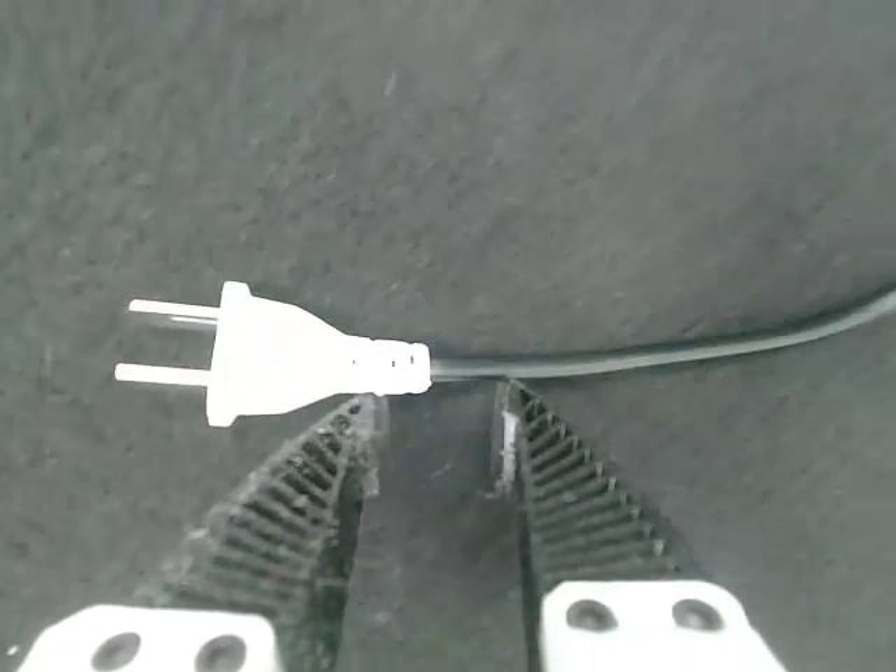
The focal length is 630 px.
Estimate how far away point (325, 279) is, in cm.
12.0
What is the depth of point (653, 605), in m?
0.076
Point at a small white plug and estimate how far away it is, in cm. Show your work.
Location: (282, 360)
Endpoints: (260, 299), (280, 412)
Apparent size = sqrt((280 - 260)^2 + (412 - 299)^2) = 115 px
Real size ≈ 2.2 cm
Distance = focal length * real size / apparent size = 630 * 2.2 / 115 = 12.1 cm
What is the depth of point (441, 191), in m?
0.119
